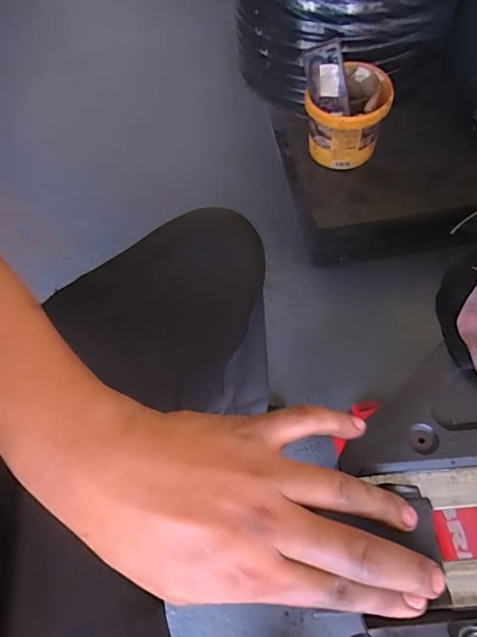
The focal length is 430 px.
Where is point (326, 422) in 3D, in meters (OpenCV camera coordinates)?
(0.047, 0.056, 0.227)

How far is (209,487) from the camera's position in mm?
195

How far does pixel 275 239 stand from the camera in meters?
1.096

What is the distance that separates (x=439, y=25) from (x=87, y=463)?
116.5cm

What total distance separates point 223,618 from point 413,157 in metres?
1.044

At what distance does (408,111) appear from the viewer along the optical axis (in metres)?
1.087

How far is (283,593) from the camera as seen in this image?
0.192m

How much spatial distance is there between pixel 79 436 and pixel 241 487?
78mm

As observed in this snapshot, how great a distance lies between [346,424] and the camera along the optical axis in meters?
0.234

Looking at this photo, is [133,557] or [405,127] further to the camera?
[405,127]

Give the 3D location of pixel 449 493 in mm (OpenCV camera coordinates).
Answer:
(120, 99, 241)

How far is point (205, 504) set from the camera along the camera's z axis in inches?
7.52

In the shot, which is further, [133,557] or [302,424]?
[302,424]

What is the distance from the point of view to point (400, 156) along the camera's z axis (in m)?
1.022

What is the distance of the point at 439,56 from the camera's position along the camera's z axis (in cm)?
109.0

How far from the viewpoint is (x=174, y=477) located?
193 mm

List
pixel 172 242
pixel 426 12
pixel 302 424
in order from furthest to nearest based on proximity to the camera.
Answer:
pixel 426 12
pixel 172 242
pixel 302 424

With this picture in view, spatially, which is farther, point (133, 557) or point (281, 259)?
point (281, 259)

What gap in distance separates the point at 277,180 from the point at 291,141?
4.48 inches

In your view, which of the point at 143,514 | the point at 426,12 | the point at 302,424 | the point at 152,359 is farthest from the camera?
the point at 426,12

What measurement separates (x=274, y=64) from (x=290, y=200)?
1.061 feet

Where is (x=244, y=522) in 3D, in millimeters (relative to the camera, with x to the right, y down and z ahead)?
(2, 91, 191)

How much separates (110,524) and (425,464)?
173 mm
